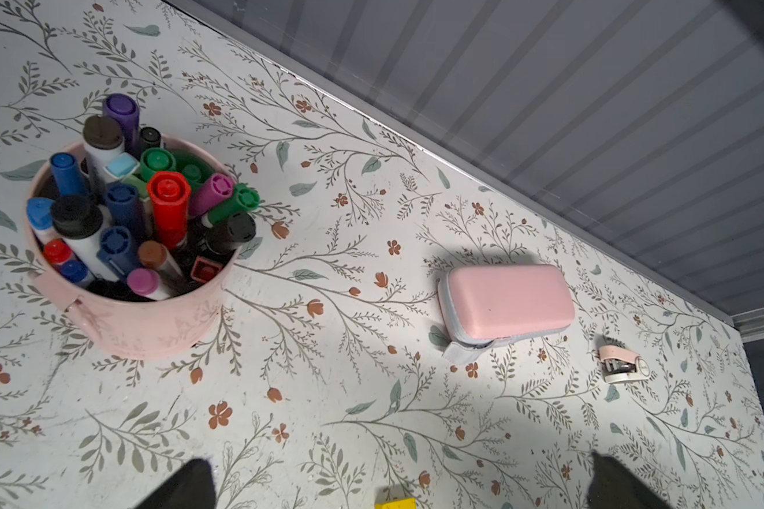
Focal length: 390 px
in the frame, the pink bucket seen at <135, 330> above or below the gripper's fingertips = above
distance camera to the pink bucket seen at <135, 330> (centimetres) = 20.4
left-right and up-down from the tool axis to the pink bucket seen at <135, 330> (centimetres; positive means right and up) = [-13.9, -3.6]
